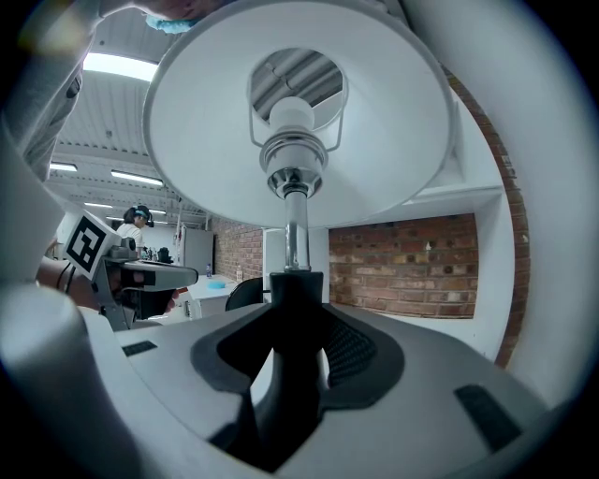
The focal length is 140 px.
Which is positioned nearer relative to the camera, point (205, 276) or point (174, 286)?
point (174, 286)

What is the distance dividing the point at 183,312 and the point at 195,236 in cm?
135.3

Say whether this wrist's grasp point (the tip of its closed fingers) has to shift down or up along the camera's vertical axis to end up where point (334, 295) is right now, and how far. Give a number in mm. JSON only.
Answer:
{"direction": "down", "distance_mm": 291}

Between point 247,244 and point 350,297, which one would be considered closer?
point 350,297

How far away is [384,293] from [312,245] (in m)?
0.43

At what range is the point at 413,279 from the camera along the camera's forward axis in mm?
532

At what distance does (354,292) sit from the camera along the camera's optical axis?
0.71 metres

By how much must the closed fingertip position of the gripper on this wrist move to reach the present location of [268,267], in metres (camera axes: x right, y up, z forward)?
(-0.171, -0.113, 0.656)

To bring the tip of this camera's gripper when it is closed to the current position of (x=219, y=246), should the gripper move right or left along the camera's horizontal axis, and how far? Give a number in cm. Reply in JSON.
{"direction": "left", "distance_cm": 136.6}

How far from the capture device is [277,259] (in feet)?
2.66

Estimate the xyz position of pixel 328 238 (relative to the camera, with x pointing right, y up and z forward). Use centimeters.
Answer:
(15.0, -0.5, 75.5)

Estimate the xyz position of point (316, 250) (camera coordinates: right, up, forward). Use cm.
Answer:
(7.8, -6.3, 66.7)

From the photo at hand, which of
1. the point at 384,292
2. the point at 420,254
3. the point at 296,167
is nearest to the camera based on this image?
the point at 296,167

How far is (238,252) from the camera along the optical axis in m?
1.69

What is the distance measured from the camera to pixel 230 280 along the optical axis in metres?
1.73

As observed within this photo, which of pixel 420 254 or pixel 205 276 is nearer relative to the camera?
pixel 420 254

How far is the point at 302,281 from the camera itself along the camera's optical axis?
95 millimetres

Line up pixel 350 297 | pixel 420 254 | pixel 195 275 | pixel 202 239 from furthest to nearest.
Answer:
pixel 202 239 > pixel 350 297 > pixel 420 254 > pixel 195 275

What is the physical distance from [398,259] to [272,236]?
664mm

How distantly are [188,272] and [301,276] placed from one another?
7.08 inches

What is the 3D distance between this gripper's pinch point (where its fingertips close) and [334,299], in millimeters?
781

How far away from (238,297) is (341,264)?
1.930 feet

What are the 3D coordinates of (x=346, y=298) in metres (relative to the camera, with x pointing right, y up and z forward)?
(0.261, -0.348, 0.738)

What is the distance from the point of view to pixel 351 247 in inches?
29.54

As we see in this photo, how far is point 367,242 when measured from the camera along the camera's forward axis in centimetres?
69.4

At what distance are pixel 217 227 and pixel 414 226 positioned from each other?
2.74m

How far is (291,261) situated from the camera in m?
0.10
